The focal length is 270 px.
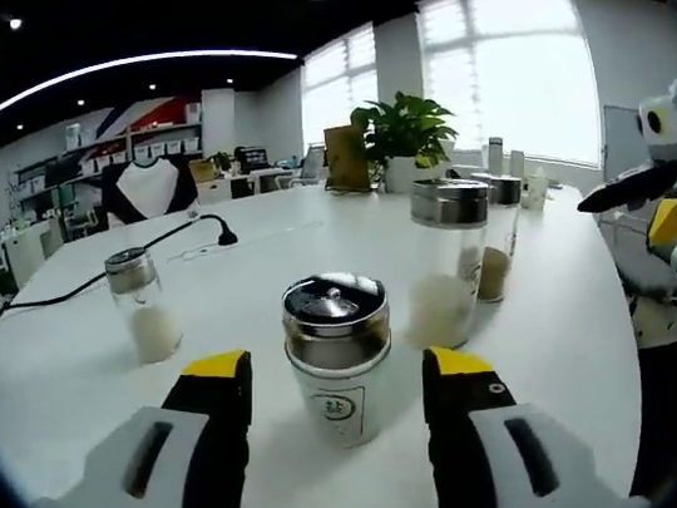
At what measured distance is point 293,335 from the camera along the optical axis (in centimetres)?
9.2

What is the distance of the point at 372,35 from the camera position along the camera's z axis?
238.1 cm

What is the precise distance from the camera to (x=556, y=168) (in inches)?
58.78

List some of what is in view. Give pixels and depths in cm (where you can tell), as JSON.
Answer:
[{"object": "small bottle", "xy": [141, 305], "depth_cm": 15.7}, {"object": "plant", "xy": [401, 139], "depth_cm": 78.8}, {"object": "short seasoning bottle", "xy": [335, 353], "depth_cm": 8.8}, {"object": "black cable", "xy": [227, 237]}, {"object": "white table", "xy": [557, 353]}]

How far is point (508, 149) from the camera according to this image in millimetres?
1802

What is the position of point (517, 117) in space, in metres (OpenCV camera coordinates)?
(1.521, -1.127, 1.623)

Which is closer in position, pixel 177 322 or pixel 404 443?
pixel 404 443

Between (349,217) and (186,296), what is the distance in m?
0.396

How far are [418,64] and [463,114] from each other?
75.3 cm

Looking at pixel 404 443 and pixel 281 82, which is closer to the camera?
pixel 404 443

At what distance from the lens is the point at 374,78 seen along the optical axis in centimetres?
268.4

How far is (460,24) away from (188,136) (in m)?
4.596

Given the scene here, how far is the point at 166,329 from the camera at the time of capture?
0.581 ft

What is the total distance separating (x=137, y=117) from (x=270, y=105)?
2770mm

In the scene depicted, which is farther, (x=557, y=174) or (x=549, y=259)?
(x=557, y=174)

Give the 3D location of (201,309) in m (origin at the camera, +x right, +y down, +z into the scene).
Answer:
(-0.147, 0.061, 0.251)

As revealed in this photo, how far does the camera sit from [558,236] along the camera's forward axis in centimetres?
38.0

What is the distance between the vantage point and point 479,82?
1.756 m
